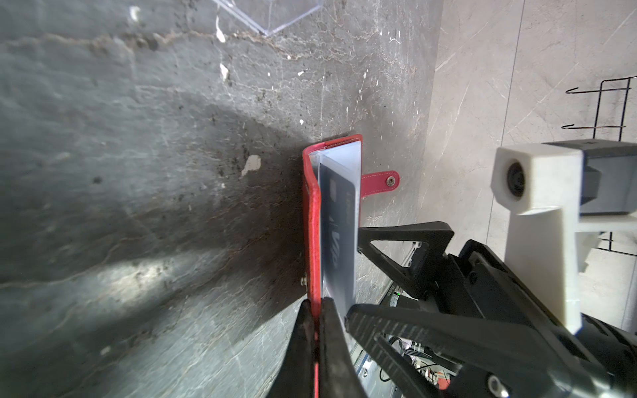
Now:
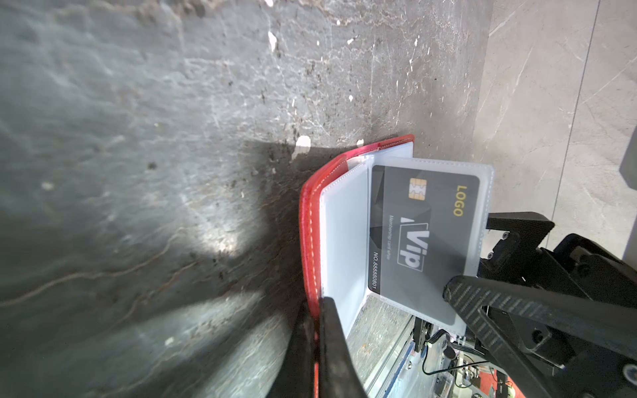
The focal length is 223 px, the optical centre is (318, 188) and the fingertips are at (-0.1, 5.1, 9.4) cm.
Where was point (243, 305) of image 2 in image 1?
[187, 314]
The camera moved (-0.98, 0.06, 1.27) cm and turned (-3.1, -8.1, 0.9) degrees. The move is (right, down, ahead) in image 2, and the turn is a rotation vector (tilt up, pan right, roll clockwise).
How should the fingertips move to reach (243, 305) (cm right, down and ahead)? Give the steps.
Match in image 1: (187, 314)
Lens distortion: small
Without the rotation = (187, 314) rotated by (3.1, 8.1, -0.9) degrees = (231, 292)
Parallax in y = 292 - 305 = -13 px
Pixels from centre = 292 - 188 = 104 px
Depth = (focal length * move down - pixels from centre * move ahead) / parallax = (223 * 0.06 - 104 * 1.27) / (-13) = (13.38 - 132.08) / (-13) = -118.7 / (-13) = 9.1 cm
Right of the camera: about -3.1 cm
Down from the camera: about 4.5 cm
Offset = (right, down, depth) - fingertips = (-3.1, 4.5, 9.1) - (-0.1, 5.1, 9.4) = (-3.0, -0.6, -0.3) cm
Between the fingers? maybe
